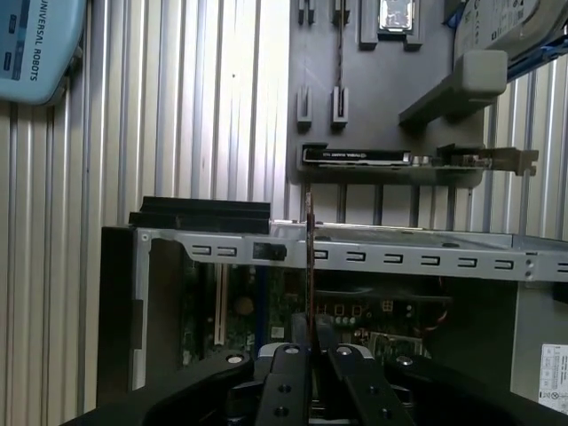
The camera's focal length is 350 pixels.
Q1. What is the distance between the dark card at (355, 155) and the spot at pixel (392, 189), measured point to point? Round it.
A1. 10 cm

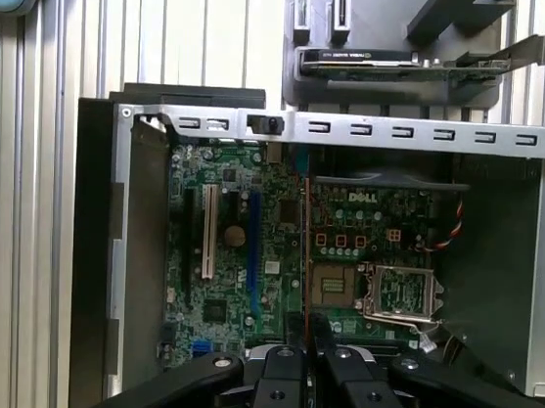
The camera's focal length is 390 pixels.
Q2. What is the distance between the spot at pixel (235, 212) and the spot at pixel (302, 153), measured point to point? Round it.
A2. 9 cm

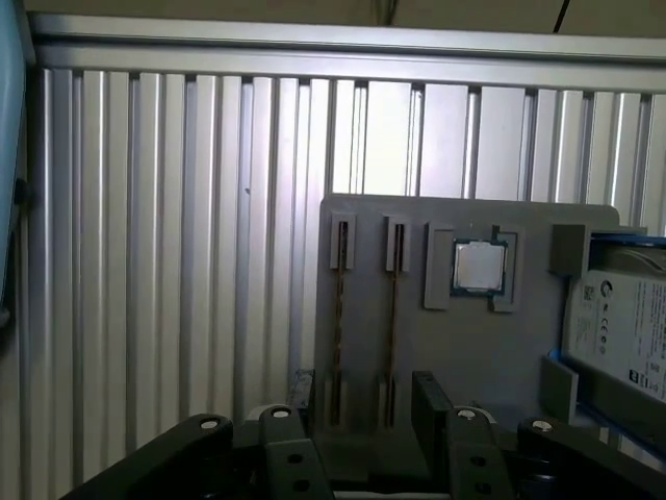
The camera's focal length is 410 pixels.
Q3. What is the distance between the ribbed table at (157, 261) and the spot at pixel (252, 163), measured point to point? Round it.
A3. 10 cm

